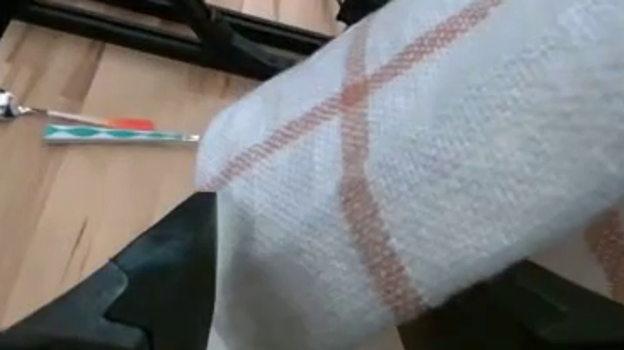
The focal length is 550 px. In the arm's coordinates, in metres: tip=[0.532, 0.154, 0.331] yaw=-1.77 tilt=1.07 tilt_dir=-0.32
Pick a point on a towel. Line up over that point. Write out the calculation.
Towel: pixel (465, 114)
Where the gripper would land: (291, 217)
Gap right in the picture ≈ 0.014 m
Gap up in the picture ≈ -0.004 m
Picture right, in the arm's axes = (cos(yaw), sin(yaw)) = (cos(-1.77), sin(-1.77)) = (-0.198, -0.980)
Picture up, in the arm's axes = (-sin(yaw), cos(yaw)) = (0.980, -0.198)
Move = gap right * picture right + gap up * picture up = 0.014 * (-0.198, -0.980) + (-0.004) * (0.980, -0.198) = (-0.007, -0.013) m
Target = tip + move = (0.532, 0.154) + (-0.007, -0.013) = (0.525, 0.141) m
Length of the move = sqrt((-0.007)^2 + (-0.013)^2) = 0.015 m
Lined up to begin with (within 0.02 m)? 0.015 < 0.02, so yes
